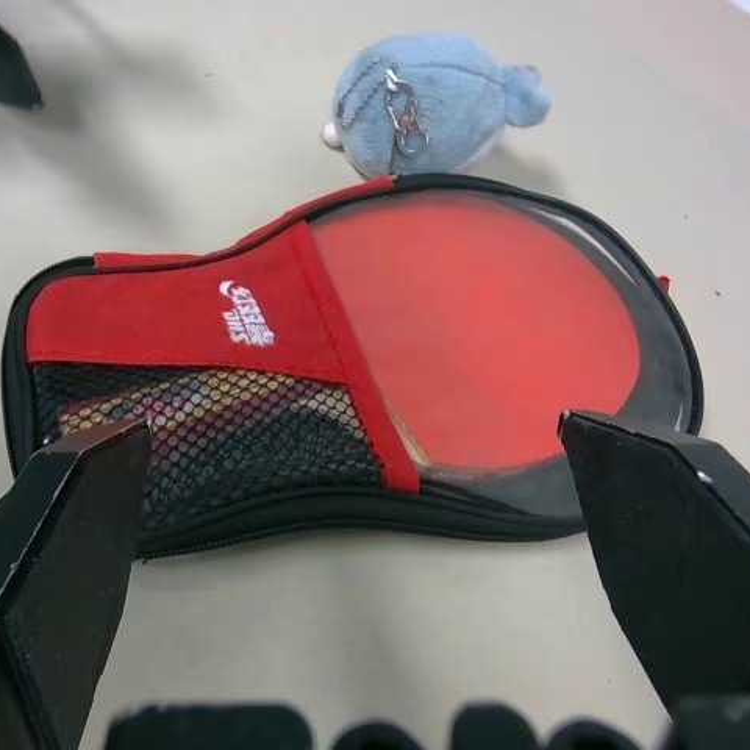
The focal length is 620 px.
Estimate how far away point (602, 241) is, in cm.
26.6
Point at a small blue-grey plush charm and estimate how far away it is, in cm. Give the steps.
Location: (433, 105)
Edges: (331, 109), (547, 97)
Size in the image = √((547 - 331)² + (109 - 97)²) = 216 px
Actual size ≈ 9.0 cm
Depth = focal length × actual size / size in the image = 620 × 9.0 / 216 = 25.8 cm
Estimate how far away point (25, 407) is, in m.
0.17
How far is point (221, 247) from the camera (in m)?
0.27
